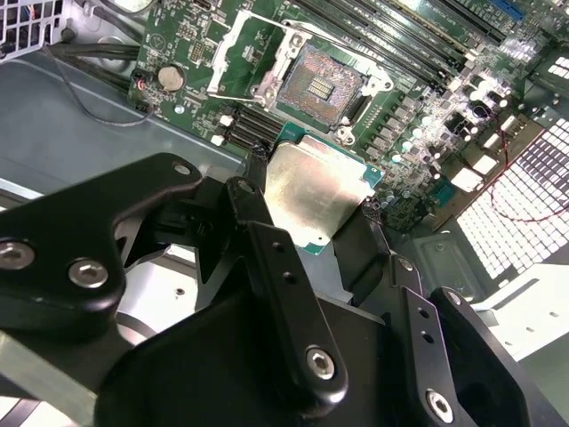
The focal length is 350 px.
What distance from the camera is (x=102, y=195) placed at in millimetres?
82

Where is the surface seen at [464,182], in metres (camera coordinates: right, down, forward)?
(0.160, -0.025, 0.309)

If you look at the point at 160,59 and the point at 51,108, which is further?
the point at 160,59

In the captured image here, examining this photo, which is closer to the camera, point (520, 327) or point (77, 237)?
point (77, 237)

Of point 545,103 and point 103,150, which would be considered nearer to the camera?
point 103,150

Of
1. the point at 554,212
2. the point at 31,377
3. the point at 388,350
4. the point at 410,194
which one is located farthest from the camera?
the point at 410,194

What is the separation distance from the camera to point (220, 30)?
271mm

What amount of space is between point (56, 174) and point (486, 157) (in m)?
0.33

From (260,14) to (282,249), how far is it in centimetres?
23.5

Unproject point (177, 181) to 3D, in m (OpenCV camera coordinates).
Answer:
(-0.030, -0.009, 0.099)

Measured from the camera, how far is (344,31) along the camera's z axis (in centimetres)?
26.5

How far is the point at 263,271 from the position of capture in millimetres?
79

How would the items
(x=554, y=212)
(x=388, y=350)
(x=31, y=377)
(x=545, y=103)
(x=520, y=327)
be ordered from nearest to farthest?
(x=31, y=377) < (x=388, y=350) < (x=554, y=212) < (x=545, y=103) < (x=520, y=327)

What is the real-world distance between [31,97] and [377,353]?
29.3 centimetres

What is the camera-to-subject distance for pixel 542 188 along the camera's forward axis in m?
0.26

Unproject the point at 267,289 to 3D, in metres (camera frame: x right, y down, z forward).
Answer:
(-0.003, 0.017, 0.075)

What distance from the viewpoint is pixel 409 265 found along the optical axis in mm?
124

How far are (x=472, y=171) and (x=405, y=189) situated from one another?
2.51 inches

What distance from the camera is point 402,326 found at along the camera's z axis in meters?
0.09

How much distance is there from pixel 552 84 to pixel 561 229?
0.12 m

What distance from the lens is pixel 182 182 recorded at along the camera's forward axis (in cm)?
10.0

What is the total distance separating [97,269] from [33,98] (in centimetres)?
25.9

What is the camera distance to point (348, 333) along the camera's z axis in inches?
3.37
